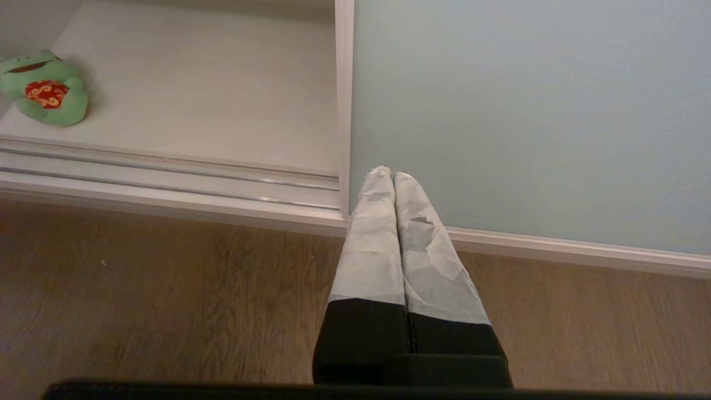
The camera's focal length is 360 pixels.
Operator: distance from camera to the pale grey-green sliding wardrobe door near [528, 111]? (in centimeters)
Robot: 38.9 centimeters
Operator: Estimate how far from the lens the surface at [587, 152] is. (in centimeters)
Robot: 44.5 centimeters
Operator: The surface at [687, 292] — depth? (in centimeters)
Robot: 75.4 centimeters
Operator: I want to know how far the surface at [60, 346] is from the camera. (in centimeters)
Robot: 63.6 centimeters
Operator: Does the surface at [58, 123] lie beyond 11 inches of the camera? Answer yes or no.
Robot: Yes
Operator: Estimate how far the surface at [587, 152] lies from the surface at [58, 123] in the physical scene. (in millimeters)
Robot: 938 millimeters
